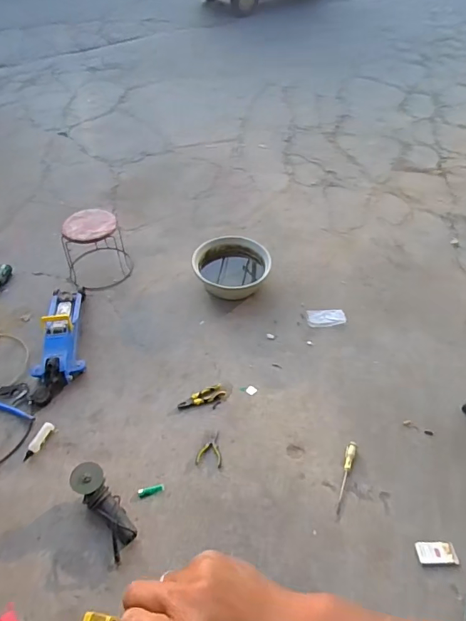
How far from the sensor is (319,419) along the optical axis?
5.405 feet

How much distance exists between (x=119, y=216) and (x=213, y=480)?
1541 millimetres

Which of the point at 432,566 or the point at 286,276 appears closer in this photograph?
the point at 432,566

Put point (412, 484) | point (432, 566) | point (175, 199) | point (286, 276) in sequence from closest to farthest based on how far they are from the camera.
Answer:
point (432, 566) → point (412, 484) → point (286, 276) → point (175, 199)

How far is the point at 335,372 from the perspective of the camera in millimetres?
1795

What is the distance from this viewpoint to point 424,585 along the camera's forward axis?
1285mm

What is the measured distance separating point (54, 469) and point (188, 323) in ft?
2.523

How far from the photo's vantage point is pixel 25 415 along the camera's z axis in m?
1.614

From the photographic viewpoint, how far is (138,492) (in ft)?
4.696

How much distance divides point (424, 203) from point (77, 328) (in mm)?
2047

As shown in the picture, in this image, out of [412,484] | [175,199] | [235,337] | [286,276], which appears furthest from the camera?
[175,199]

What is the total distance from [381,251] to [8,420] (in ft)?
6.067

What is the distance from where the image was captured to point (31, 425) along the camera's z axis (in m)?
1.592

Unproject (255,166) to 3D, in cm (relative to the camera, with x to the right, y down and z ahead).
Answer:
(14.3, -90.3, 275.3)

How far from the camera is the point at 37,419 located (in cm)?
160.8

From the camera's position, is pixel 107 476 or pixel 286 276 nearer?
pixel 107 476

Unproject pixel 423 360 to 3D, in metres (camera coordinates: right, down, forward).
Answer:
(0.778, 0.204, 1.803)

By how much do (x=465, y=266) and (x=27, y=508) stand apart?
82.67 inches

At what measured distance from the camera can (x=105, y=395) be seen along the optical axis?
1681 mm

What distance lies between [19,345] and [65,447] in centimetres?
54.5

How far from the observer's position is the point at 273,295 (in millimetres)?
2040

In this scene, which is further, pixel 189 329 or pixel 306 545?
pixel 189 329

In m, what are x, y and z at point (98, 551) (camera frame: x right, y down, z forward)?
(-0.407, 0.726, 1.327)
